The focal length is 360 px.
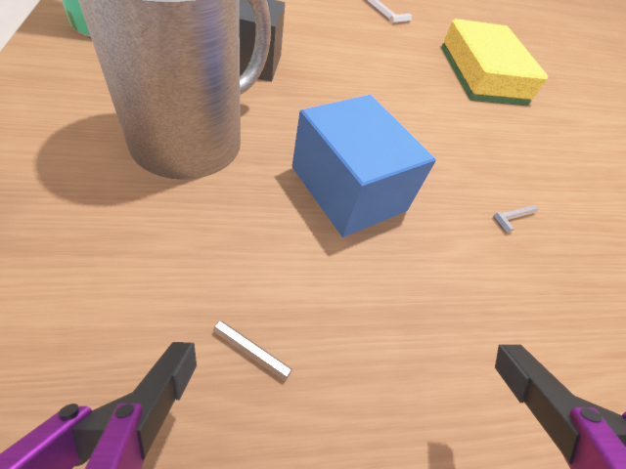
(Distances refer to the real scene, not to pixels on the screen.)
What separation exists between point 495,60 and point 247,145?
0.240 metres

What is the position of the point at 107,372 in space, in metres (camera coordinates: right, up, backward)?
(-0.089, -0.060, -0.156)

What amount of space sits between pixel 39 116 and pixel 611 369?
376 millimetres

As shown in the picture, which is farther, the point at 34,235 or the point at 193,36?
the point at 34,235

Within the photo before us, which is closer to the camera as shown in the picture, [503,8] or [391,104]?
[391,104]

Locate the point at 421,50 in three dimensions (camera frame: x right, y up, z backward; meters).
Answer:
(0.114, 0.194, -0.379)

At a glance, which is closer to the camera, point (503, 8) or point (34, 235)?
point (34, 235)

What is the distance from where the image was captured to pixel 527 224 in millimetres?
249

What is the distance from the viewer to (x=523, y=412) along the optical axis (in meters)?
0.173

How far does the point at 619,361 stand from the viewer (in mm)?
197

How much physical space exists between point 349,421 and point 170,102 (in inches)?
6.90

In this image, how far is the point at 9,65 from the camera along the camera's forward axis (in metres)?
0.264

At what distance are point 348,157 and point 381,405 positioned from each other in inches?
4.82

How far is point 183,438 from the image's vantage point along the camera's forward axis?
0.479 feet

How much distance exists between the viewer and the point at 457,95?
1.104ft

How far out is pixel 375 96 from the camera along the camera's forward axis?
1.031ft

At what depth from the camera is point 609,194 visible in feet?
0.928
